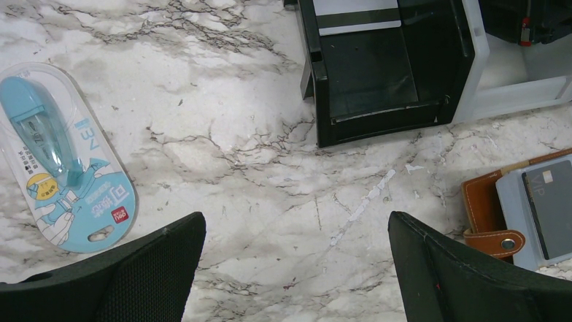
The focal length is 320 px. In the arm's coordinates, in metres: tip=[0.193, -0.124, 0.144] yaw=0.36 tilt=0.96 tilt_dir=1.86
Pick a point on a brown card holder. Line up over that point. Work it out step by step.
Brown card holder: pixel (499, 241)
Spot straight below the gripper: (285, 212)
Offset right in the image ~ 0.164 m
Offset up in the image ~ -0.021 m
Image right, in the arm's axes = (cos(yaw), sin(yaw)) = (cos(0.36), sin(0.36)) = (0.936, 0.352)
Image up, in the arm's axes = (-sin(yaw), cos(yaw)) = (-0.352, 0.936)
Move = offset right * image right + offset up * image up = 0.164 * (0.936, 0.352) + (-0.021) * (-0.352, 0.936) = (0.161, 0.038) m
Target = tip + move = (0.193, -0.124) + (0.161, 0.038) = (0.354, -0.086) m
Distance to move = sqrt(0.161**2 + 0.038**2) = 0.165 m
Lined up to begin with (within 0.02 m)? 0.165 >= 0.02, so no
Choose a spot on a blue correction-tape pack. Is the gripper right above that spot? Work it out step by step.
Blue correction-tape pack: pixel (74, 182)
Spot straight below the gripper: (285, 212)
Offset right in the image ~ -0.177 m
Offset up in the image ~ 0.025 m
Image right, in the arm's axes = (cos(yaw), sin(yaw)) = (cos(0.36), sin(0.36)) = (0.936, 0.352)
Image up, in the arm's axes = (-sin(yaw), cos(yaw)) = (-0.352, 0.936)
Move = offset right * image right + offset up * image up = -0.177 * (0.936, 0.352) + 0.025 * (-0.352, 0.936) = (-0.174, -0.039) m
Target = tip + move = (0.193, -0.124) + (-0.174, -0.039) = (0.019, -0.163) m
Distance to move = sqrt((-0.174)**2 + (-0.039)**2) = 0.178 m
Lined up (within 0.02 m)? 0.178 >= 0.02, so no
